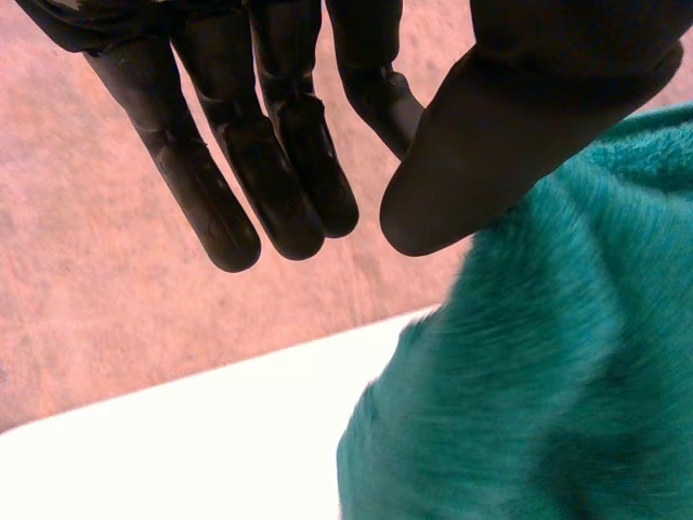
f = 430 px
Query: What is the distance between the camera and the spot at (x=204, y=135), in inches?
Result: Estimated at 24.4 in.
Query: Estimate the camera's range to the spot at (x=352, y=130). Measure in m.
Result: It's roughly 0.678 m from the lens.
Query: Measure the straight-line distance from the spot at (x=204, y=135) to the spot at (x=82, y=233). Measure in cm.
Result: Somewhere around 21.9 cm.
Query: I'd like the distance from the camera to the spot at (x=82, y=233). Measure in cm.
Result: About 59.3 cm from the camera.
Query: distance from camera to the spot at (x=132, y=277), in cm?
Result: It's 61.9 cm away.
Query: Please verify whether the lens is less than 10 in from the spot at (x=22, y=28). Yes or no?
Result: No.
